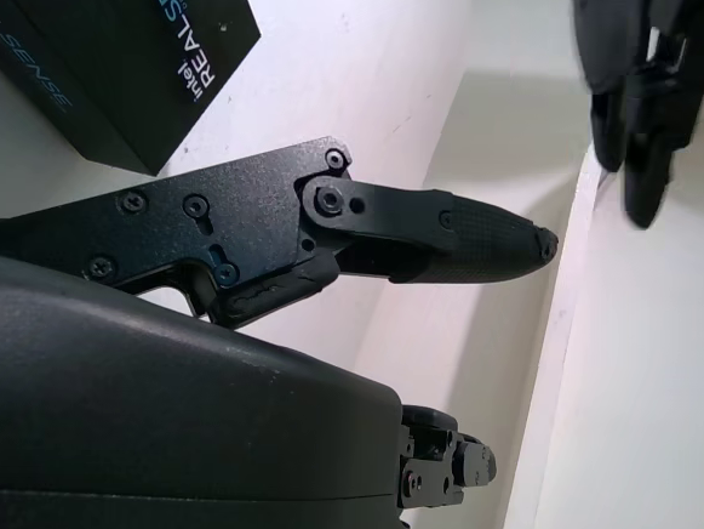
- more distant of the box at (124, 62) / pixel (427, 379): Pixel (427, 379).
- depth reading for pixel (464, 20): 88 cm.
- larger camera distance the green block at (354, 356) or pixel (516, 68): Not in the image.
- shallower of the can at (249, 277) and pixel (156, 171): Not visible.
